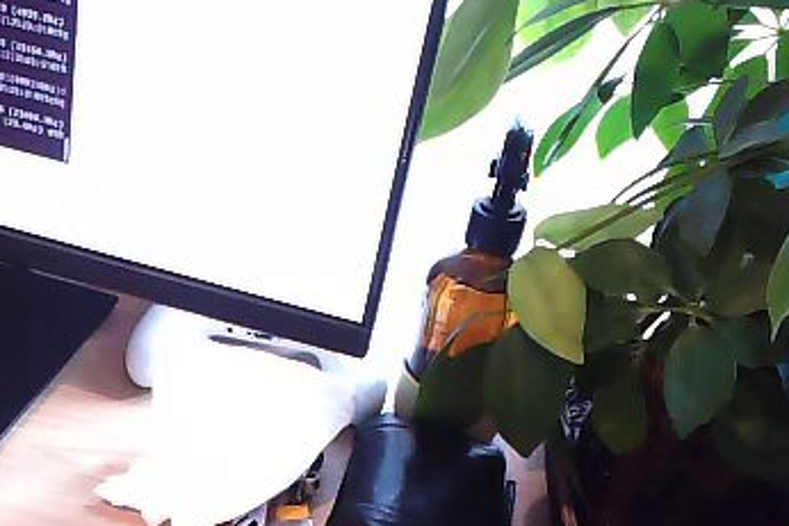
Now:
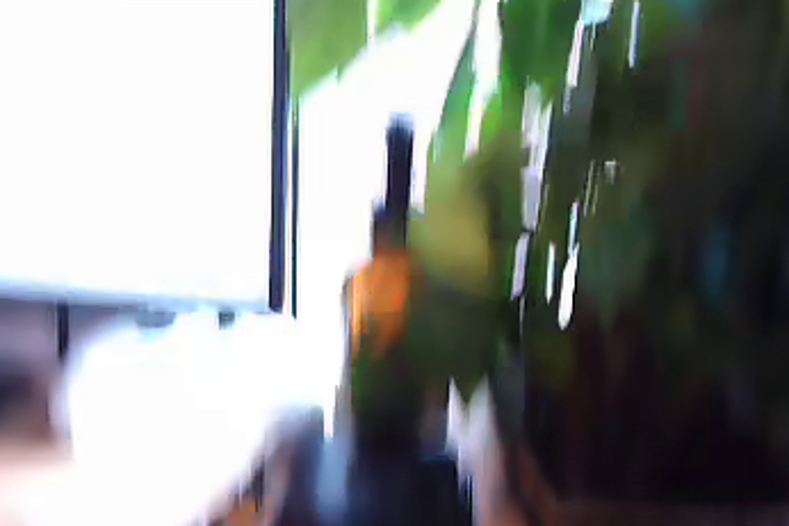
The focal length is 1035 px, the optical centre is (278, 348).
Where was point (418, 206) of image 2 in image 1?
[522, 268]
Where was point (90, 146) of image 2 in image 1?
[215, 153]
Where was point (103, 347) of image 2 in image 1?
hidden
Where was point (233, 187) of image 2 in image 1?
[347, 219]
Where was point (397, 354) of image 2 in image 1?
[472, 372]
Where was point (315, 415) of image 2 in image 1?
[379, 397]
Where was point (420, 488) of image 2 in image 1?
[468, 501]
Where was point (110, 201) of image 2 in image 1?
[226, 207]
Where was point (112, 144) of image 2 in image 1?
[237, 156]
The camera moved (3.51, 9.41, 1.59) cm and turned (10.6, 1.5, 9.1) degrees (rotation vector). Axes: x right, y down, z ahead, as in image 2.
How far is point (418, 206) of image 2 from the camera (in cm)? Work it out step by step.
In image 1: (522, 268)
Lens distortion: small
Without the rotation = (522, 268) rotated by (-10.6, -1.5, -9.1) degrees = (493, 424)
Shift in y = 424 − 206 = 218 px
Pixels from centre = 424 − 348 = 76 px
Depth = (focal length × move down − pixels from centre × move ahead) / shift = (1035 × 9.41 − 76 × 1.59) / 218 = (9739.35 − 120.84) / 218 = 9618.51 / 218 = 44.1 cm
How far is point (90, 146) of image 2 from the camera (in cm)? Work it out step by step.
In image 1: (215, 153)
Lens distortion: small
Without the rotation = (215, 153) rotated by (-10.6, -1.5, -9.1) degrees = (174, 360)
Shift in y = 360 − 146 = 214 px
Pixels from centre = 360 − 348 = 12 px
Depth = (focal length × move down − pixels from centre × move ahead) / shift = (1035 × 9.41 − 12 × 1.59) / 214 = (9739.35 − 19.08) / 214 = 9720.27 / 214 = 45.4 cm
